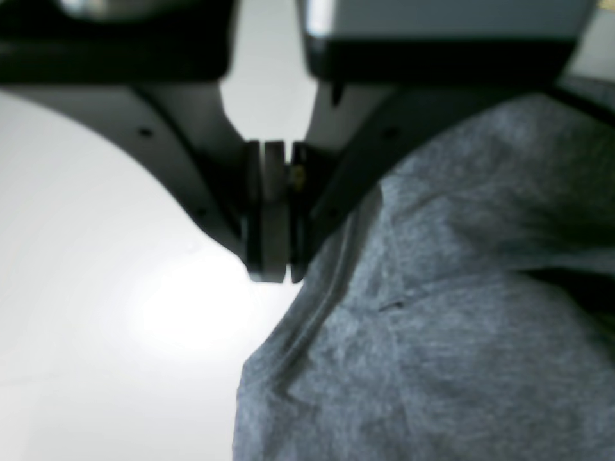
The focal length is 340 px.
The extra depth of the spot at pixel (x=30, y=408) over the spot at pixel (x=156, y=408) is 0.05 m.
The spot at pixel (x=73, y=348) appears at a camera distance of 0.29 m.
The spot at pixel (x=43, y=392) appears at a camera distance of 0.30 m.
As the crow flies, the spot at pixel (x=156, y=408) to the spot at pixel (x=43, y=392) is 0.14 m.
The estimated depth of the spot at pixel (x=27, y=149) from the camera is 0.36 m.
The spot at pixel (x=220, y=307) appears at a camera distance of 0.24 m.
